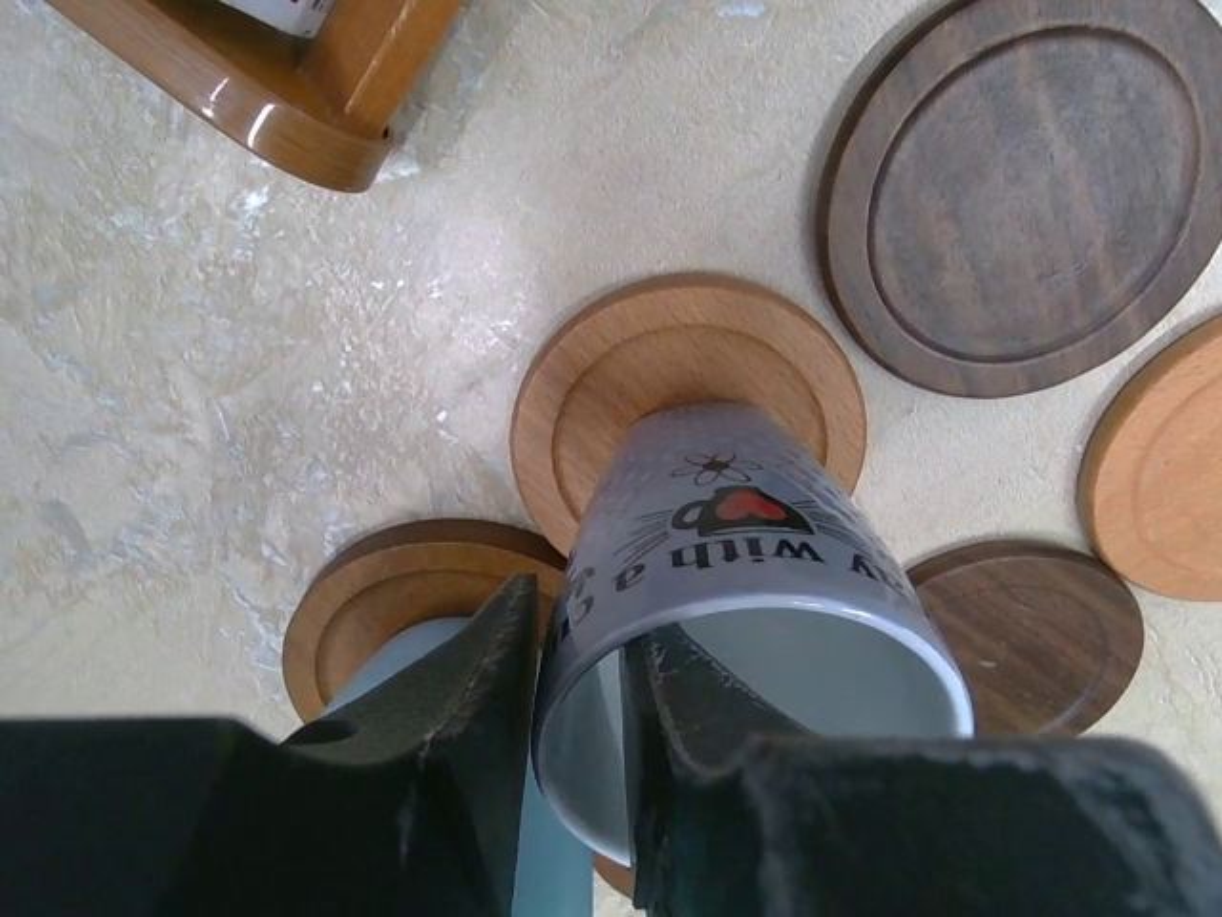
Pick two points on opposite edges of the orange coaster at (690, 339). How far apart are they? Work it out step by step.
Real span ≈ 8.5 cm
Edges: (512, 435), (851, 365)
Apparent span = √((851 - 512)² + (435 - 365)²) = 346 px
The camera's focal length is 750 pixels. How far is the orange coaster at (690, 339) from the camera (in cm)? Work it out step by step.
Distance = focal length · real span / apparent span = 750 · 8.5 / 346 = 18.4 cm
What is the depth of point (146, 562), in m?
0.216
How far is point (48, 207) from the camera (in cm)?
16.8
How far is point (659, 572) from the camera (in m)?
0.110
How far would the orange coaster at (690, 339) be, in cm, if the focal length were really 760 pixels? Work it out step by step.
Distance = focal length · real span / apparent span = 760 · 8.5 / 346 = 18.7 cm
